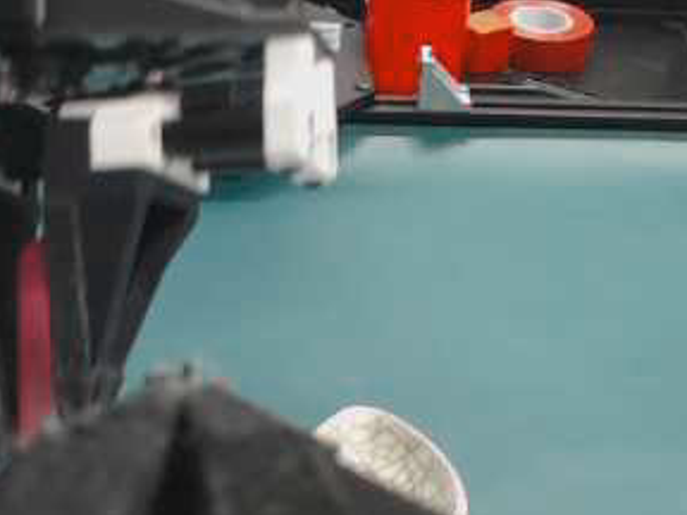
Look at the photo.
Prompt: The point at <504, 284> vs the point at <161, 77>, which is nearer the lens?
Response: The point at <161, 77>.

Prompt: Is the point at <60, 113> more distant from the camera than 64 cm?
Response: No.

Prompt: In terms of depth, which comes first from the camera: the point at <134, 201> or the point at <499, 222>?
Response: The point at <134, 201>.

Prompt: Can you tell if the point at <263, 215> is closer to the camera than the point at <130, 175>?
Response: No.

